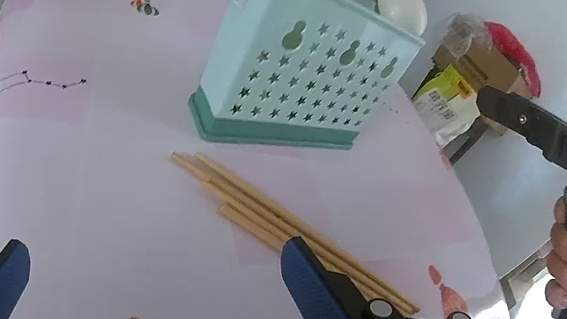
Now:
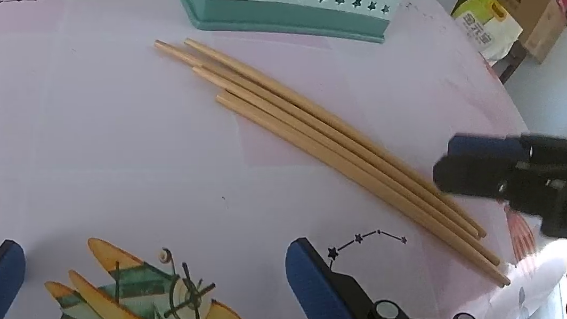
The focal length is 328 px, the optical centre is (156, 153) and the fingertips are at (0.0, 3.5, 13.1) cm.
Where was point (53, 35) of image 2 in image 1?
[79, 129]
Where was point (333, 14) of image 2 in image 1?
[314, 130]
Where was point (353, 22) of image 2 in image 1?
[328, 135]
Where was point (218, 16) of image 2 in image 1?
[222, 131]
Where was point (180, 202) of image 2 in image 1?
[194, 293]
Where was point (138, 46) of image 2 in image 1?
[154, 154]
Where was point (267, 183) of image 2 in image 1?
[254, 278]
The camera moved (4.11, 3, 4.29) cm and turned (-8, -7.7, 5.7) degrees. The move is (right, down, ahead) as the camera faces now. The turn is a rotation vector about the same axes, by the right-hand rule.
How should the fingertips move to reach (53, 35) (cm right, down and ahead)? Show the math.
Match in image 1: (79, 129)
Lens distortion: too large to triangulate
Estimated depth ≈ 18.9 cm
Right of the camera ≈ -6.5 cm
Down from the camera ≈ -7.4 cm
Offset = (right, down, depth) - fingertips = (-6.5, -7.4, 18.9) - (0.0, 3.5, 13.1) = (-6.5, -10.9, 5.8) cm
Between the fingers? no
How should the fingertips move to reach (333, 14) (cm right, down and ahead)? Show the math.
Match in image 1: (314, 130)
Lens distortion: too large to triangulate
Estimated depth ≈ 20.2 cm
Right of the camera ≈ 13.2 cm
Down from the camera ≈ -10.3 cm
Offset = (right, down, depth) - fingertips = (13.2, -10.3, 20.2) - (0.0, 3.5, 13.1) = (13.2, -13.8, 7.1) cm
Between the fingers? no
